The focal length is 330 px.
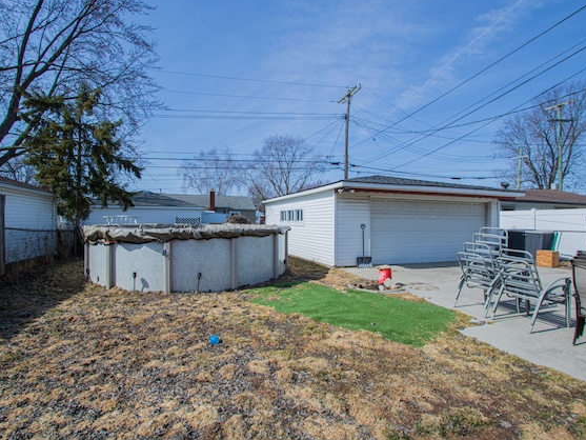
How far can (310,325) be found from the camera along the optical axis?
14.1 ft

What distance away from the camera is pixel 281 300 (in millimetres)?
5694

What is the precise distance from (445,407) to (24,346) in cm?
432

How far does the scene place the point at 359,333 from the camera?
402 centimetres

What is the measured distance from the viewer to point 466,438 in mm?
2134

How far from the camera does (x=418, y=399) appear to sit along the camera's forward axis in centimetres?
257

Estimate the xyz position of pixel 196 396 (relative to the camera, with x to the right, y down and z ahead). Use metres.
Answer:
(-0.77, 1.39, 2.56)

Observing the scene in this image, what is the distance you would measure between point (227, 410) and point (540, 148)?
1346 inches

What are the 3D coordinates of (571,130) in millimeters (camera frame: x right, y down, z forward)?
(21714, -7005, 25888)

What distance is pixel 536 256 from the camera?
1138 centimetres

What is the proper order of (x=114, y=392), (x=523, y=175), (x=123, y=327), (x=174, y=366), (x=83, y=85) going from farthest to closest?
1. (x=523, y=175)
2. (x=83, y=85)
3. (x=123, y=327)
4. (x=174, y=366)
5. (x=114, y=392)

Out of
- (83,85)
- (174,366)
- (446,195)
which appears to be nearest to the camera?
(174,366)

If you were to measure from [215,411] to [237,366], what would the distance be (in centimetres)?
74

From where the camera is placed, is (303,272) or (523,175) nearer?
(303,272)

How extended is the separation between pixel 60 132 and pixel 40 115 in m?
1.85

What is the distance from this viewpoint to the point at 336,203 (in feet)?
33.0

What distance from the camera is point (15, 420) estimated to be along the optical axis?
7.30 feet

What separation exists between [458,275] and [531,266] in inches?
167

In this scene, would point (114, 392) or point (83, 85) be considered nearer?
point (114, 392)

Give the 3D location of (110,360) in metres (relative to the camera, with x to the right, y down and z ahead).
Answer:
(-1.84, 1.42, 3.25)

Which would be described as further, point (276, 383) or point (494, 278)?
point (494, 278)

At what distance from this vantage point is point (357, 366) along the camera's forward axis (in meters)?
3.13

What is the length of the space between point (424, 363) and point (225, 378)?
191 centimetres
